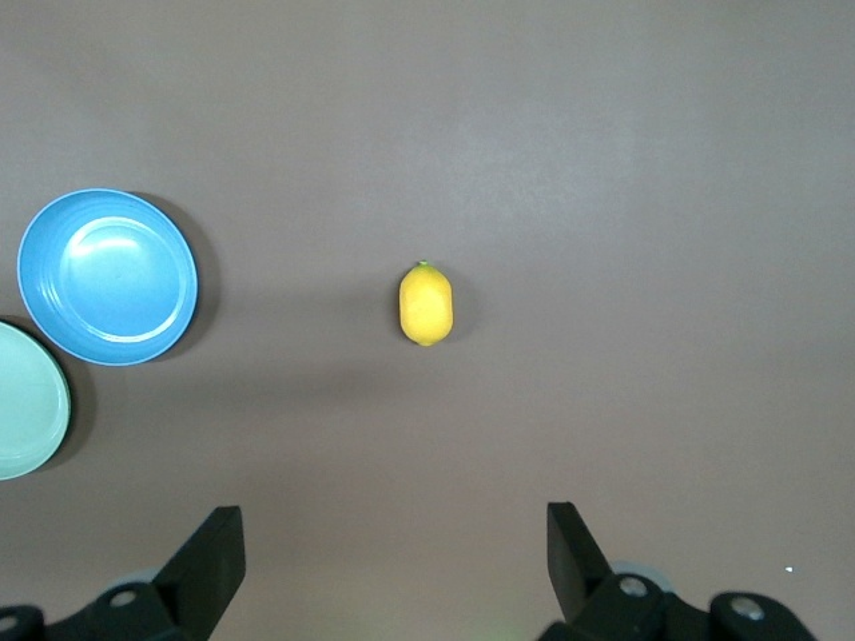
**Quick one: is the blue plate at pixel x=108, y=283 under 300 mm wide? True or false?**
True

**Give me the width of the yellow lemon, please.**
55 mm

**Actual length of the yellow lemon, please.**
92 mm

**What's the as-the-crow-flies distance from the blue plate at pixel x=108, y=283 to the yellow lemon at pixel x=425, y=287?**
366 mm

